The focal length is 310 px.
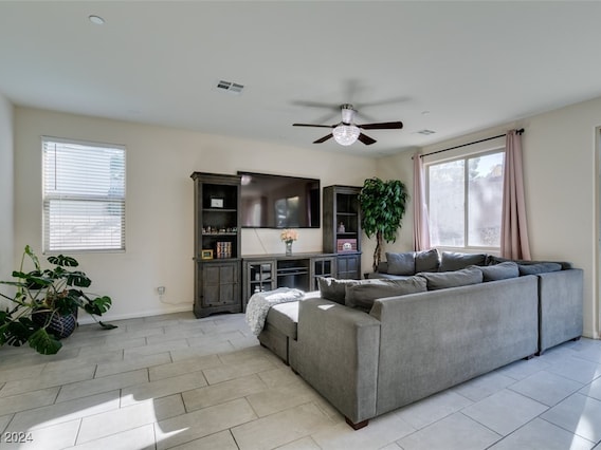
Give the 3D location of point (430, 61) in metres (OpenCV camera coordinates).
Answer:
(1.16, -1.45, 2.72)

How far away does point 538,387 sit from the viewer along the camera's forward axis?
95.4 inches

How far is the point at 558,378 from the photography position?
8.37 feet

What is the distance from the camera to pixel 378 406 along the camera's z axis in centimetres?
201

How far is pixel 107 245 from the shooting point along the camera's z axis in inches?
172

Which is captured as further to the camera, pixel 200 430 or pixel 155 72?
pixel 155 72

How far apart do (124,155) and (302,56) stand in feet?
10.2

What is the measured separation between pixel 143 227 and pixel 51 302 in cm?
140

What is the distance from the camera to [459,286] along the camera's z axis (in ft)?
8.22

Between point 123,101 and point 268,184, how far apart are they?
2358mm

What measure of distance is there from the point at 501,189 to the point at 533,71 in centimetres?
198

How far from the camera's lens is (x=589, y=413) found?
81.1 inches

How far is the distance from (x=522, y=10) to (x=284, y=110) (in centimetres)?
253

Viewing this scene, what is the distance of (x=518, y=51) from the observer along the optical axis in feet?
8.27

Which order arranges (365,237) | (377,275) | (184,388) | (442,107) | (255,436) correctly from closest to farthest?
(255,436)
(184,388)
(442,107)
(377,275)
(365,237)

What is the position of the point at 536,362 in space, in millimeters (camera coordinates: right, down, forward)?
(2245, 1308, 2863)

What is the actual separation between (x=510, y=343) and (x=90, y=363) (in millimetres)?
3871

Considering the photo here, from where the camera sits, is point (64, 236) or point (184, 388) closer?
point (184, 388)

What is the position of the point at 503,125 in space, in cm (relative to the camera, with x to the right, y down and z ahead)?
(290, -143, 432)

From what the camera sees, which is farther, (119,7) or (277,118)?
(277,118)

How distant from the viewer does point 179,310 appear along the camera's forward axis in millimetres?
4772

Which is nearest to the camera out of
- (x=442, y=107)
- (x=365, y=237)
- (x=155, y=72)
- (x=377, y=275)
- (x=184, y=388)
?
(x=184, y=388)

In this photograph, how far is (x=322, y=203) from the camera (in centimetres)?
595
